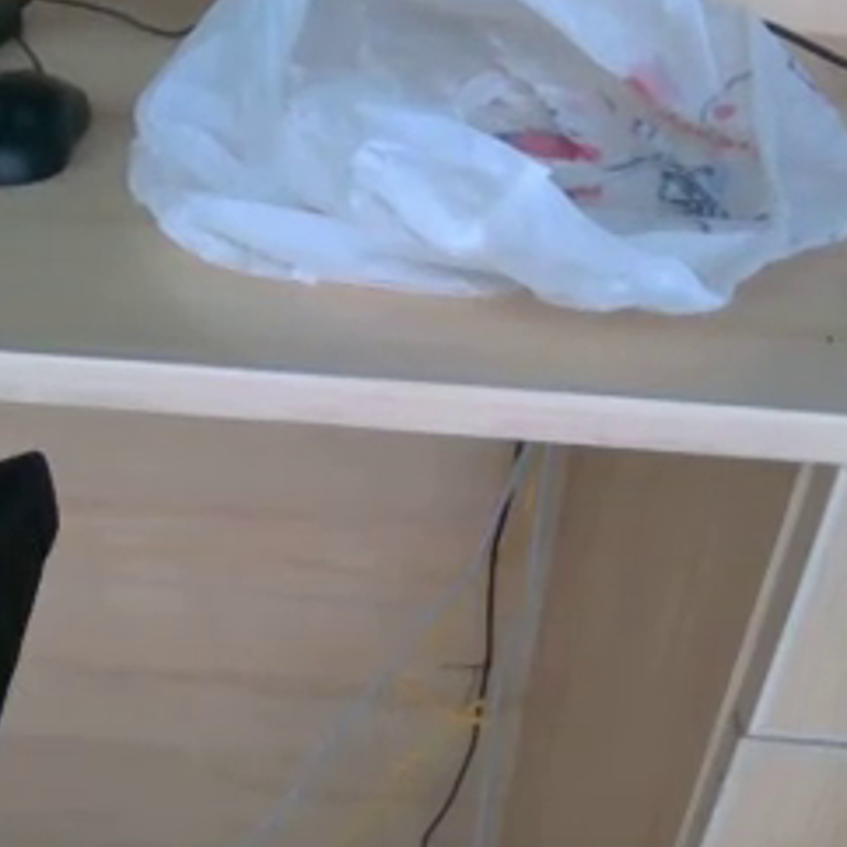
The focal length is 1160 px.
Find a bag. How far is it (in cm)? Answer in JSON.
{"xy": [390, 162], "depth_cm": 35.3}
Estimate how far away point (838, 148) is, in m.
0.504
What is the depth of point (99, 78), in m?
0.591
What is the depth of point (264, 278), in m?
0.419
